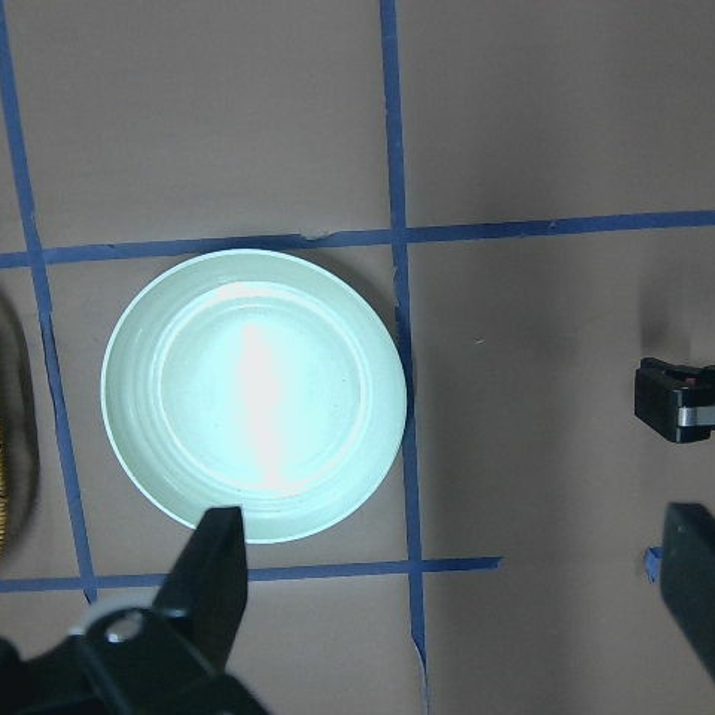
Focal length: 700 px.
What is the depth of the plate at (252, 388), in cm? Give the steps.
Physical size ~ 19.8 cm
Opposite edges: (106, 355), (402, 433)
Size in the image = sqrt((402 - 106)**2 + (433 - 355)**2) = 306 px
Distance = focal length * physical size / size in the image = 700 * 19.8 / 306 = 45.3 cm
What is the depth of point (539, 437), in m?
0.485
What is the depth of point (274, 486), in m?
0.483
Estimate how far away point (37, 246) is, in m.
0.455
